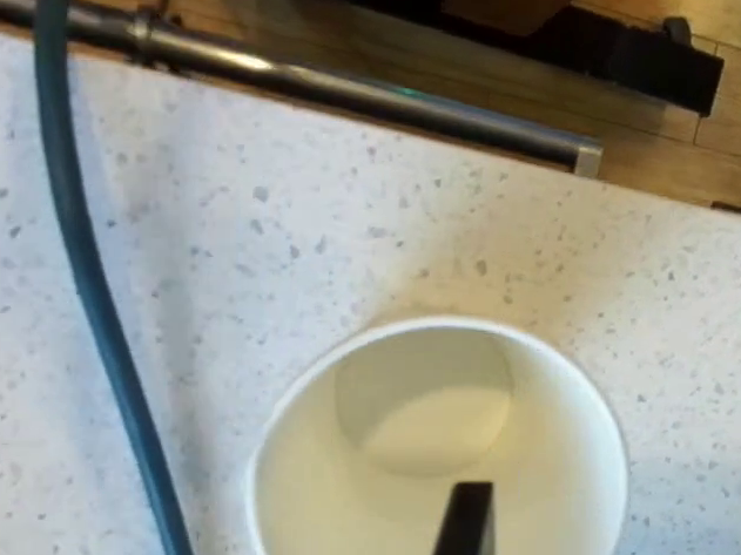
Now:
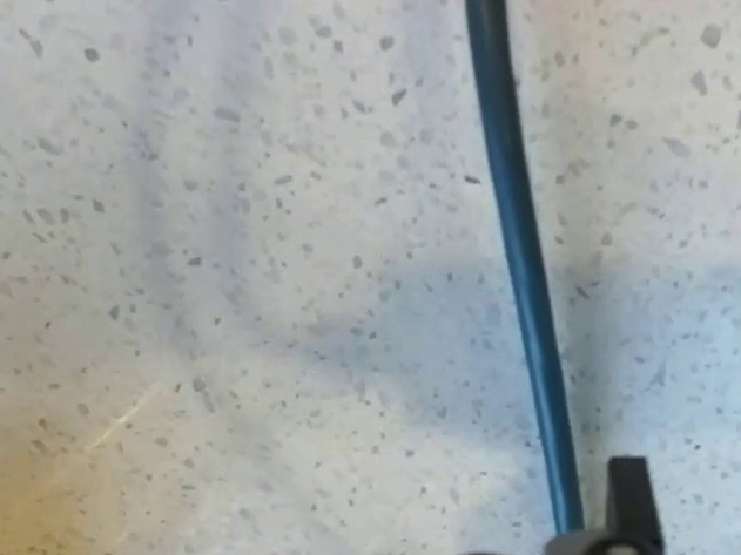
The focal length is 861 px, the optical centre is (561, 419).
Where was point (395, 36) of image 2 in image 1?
[10, 188]
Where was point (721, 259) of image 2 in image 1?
[293, 353]
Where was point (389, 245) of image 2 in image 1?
[13, 344]
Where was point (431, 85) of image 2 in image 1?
[42, 223]
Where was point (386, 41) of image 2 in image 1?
[3, 191]
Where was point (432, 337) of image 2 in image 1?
[56, 417]
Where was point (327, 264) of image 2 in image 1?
out of view
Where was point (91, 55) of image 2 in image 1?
out of view
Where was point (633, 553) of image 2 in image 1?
on the gripper
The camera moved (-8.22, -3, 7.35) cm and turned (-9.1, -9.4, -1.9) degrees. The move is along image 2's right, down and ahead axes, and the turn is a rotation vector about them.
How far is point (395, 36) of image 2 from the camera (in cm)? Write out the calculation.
In image 1: (10, 188)
Lens distortion: small
Without the rotation = (10, 188) rotated by (9.1, 9.4, 1.9) degrees = (177, 45)
Parallax in x = 177 − 395 = -218 px
Pixels from centre = 177 − 561 = -384 px
Depth = (focal length × move right − pixels from centre × move ahead) ÷ parallax = (861 × (-8.22) − (-384) × 7.35) ÷ (-218) = (-7077.42 − (-2822.4)) ÷ (-218) = -4255.02 ÷ (-218) = 19.5 cm
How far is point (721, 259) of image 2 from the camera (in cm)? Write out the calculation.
In image 1: (293, 353)
Lens distortion: small
Without the rotation = (293, 353) rotated by (9.1, 9.4, 1.9) degrees = (442, 211)
Parallax in x = 442 − 721 = -279 px
Pixels from centre = 442 − 561 = -119 px
Depth = (focal length × move right − pixels from centre × move ahead) ÷ parallax = (861 × (-8.22) − (-119) × 7.35) ÷ (-279) = (-7077.42 − (-874.65)) ÷ (-279) = -6202.77 ÷ (-279) = 22.2 cm
